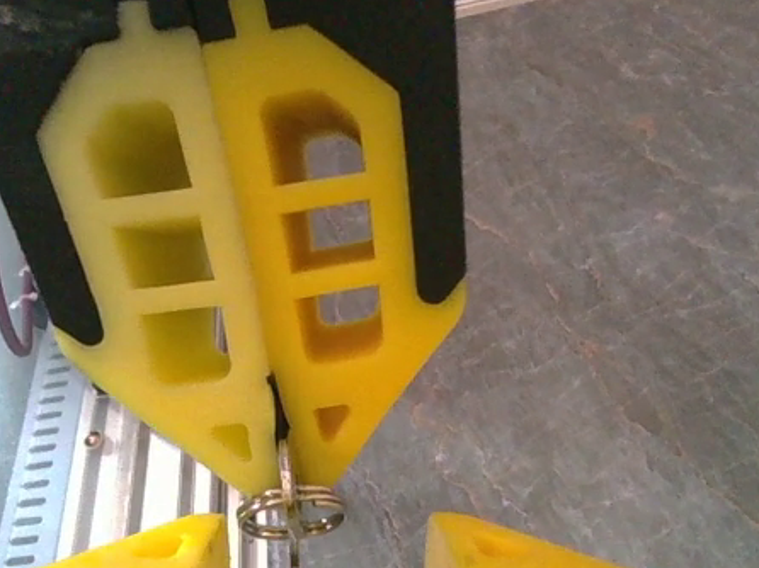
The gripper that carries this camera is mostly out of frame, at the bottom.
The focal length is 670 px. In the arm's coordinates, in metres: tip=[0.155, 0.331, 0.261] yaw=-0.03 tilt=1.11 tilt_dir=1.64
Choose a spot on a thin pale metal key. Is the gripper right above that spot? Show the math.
Thin pale metal key: pixel (288, 516)
Where the gripper would land: (329, 545)
Gap right in the picture ≈ -0.004 m
Gap up in the picture ≈ 0.002 m
Picture right, in the arm's axes = (cos(yaw), sin(yaw)) = (cos(-0.03), sin(-0.03)) = (1.000, -0.030)
Picture up, in the arm's axes = (-sin(yaw), cos(yaw)) = (0.030, 1.000)
Move = gap right * picture right + gap up * picture up = -0.004 * (1.000, -0.030) + 0.002 * (0.030, 1.000) = (-0.004, 0.002) m
New position = tip + move = (0.155, 0.331) + (-0.004, 0.002) = (0.151, 0.333) m
Distance to move = sqrt((-0.004)^2 + 0.002^2) = 0.004 m
Lined up (within 0.02 m)? 0.004 < 0.02, so yes
